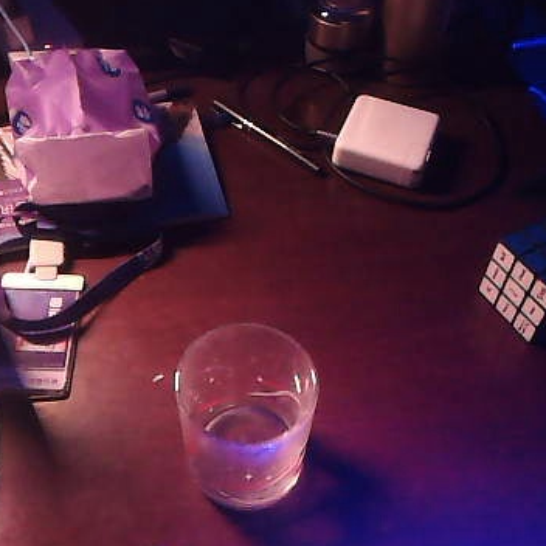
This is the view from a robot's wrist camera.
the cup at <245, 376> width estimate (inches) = 2.8
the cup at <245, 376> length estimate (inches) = 4.5
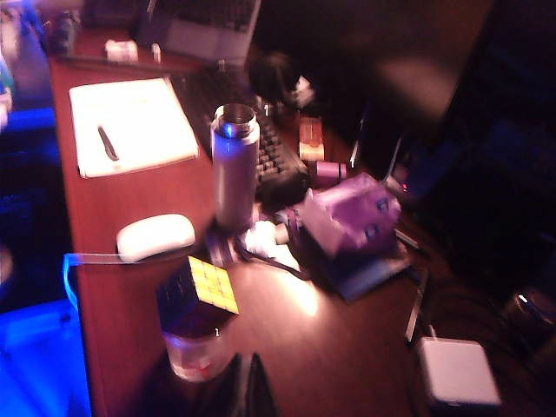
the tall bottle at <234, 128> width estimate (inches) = 2.5
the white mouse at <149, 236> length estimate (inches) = 4.5
